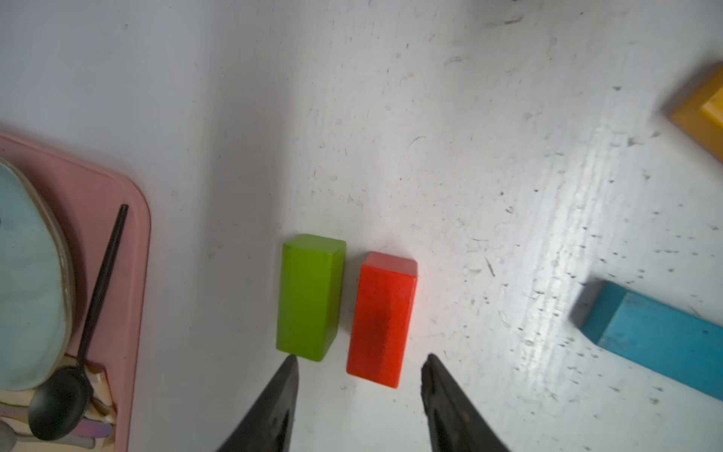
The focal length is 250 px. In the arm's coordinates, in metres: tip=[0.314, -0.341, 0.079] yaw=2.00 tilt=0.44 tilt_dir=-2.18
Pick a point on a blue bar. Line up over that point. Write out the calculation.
Blue bar: pixel (657, 344)
Spot straight below the gripper: (377, 316)
Gap right in the image ≈ 0.130 m
Gap up in the image ≈ -0.005 m
Image right, in the arm's axes = (cos(yaw), sin(yaw)) = (cos(2.00), sin(2.00)) = (-0.416, 0.909)
Image up, in the arm's axes = (-sin(yaw), cos(yaw)) = (-0.909, -0.416)
Move = gap right · image right + gap up · image up = 0.130 · (-0.416, 0.909) + (-0.005) · (-0.909, -0.416) = (-0.050, 0.120) m
New position = tip + move = (0.314, -0.341) + (-0.050, 0.120) = (0.264, -0.221) m
Distance to move = √((-0.050)² + 0.120²) = 0.130 m
Lined up already (within 0.02 m)? 0.130 ≥ 0.02, so no
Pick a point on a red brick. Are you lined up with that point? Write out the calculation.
Red brick: pixel (381, 319)
Spot straight below the gripper: (377, 316)
Gap right in the image ≈ 0.003 m
Gap up in the image ≈ -0.001 m
Image right, in the arm's axes = (cos(yaw), sin(yaw)) = (cos(2.00), sin(2.00)) = (-0.416, 0.909)
Image up, in the arm's axes = (-sin(yaw), cos(yaw)) = (-0.909, -0.416)
Move = gap right · image right + gap up · image up = 0.003 · (-0.416, 0.909) + (-0.001) · (-0.909, -0.416) = (0.000, 0.003) m
New position = tip + move = (0.314, -0.341) + (0.000, 0.003) = (0.314, -0.338) m
Distance to move = √(0.000² + 0.003²) = 0.003 m
Lined up (within 0.02 m)? 0.003 < 0.02, so yes
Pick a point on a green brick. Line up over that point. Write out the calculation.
Green brick: pixel (310, 297)
Spot straight below the gripper: (377, 316)
Gap right in the image ≈ -0.037 m
Gap up in the image ≈ 0.007 m
Image right, in the arm's axes = (cos(yaw), sin(yaw)) = (cos(2.00), sin(2.00)) = (-0.416, 0.909)
Image up, in the arm's axes = (-sin(yaw), cos(yaw)) = (-0.909, -0.416)
Move = gap right · image right + gap up · image up = -0.037 · (-0.416, 0.909) + 0.007 · (-0.909, -0.416) = (0.009, -0.037) m
New position = tip + move = (0.314, -0.341) + (0.009, -0.037) = (0.323, -0.378) m
Distance to move = √(0.009² + (-0.037)²) = 0.038 m
Lined up already (within 0.02 m)? 0.038 ≥ 0.02, so no
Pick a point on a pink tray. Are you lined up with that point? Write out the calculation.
Pink tray: pixel (132, 235)
Spot straight below the gripper: (377, 316)
Gap right in the image ≈ -0.200 m
Gap up in the image ≈ 0.031 m
Image right, in the arm's axes = (cos(yaw), sin(yaw)) = (cos(2.00), sin(2.00)) = (-0.416, 0.909)
Image up, in the arm's axes = (-sin(yaw), cos(yaw)) = (-0.909, -0.416)
Move = gap right · image right + gap up · image up = -0.200 · (-0.416, 0.909) + 0.031 · (-0.909, -0.416) = (0.055, -0.195) m
New position = tip + move = (0.314, -0.341) + (0.055, -0.195) = (0.369, -0.536) m
Distance to move = √(0.055² + (-0.195)²) = 0.203 m
Lined up (within 0.02 m)? 0.203 ≥ 0.02, so no
